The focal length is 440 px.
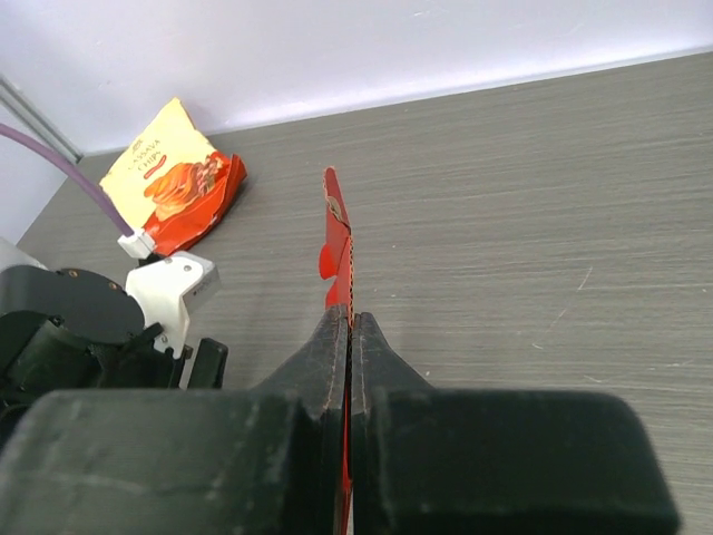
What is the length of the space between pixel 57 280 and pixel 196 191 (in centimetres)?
42.7

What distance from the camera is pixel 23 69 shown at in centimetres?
74.1

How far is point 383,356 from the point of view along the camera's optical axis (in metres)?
0.100

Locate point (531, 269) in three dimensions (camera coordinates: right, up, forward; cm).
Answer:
(16.5, -0.2, 41.2)

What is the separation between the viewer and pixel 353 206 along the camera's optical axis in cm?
53.4

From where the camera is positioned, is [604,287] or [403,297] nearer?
[604,287]

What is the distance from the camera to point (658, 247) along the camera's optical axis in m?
0.385

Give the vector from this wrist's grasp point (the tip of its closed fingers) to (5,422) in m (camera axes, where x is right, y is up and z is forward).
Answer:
(-0.180, -0.063, 0.075)

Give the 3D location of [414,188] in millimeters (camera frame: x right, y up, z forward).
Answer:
(68, 93, 521)

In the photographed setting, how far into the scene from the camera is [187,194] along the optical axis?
63.2cm

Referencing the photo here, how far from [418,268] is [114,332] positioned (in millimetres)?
295

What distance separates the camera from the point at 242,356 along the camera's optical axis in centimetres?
45.7

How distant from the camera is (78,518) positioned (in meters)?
0.029

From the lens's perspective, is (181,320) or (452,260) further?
(452,260)

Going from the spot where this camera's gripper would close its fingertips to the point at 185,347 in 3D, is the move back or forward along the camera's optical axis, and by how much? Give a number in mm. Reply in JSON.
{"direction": "forward", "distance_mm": 172}

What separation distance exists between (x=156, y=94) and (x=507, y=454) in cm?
84.2

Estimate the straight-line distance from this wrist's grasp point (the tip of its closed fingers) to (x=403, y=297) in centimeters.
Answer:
29.2

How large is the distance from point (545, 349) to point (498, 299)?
62 mm

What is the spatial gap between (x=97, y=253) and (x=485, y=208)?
55.5 centimetres

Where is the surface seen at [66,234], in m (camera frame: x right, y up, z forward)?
(-0.475, 0.053, 0.703)

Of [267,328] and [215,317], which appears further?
[215,317]

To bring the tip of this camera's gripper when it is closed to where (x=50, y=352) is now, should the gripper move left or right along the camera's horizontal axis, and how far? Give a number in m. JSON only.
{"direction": "left", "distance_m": 0.153}

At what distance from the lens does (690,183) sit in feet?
1.354

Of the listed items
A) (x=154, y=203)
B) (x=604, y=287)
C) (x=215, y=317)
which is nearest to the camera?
(x=604, y=287)

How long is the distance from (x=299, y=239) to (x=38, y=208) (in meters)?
0.631

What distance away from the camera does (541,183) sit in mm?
467

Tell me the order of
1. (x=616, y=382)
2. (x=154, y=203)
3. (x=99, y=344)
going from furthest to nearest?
(x=154, y=203), (x=616, y=382), (x=99, y=344)
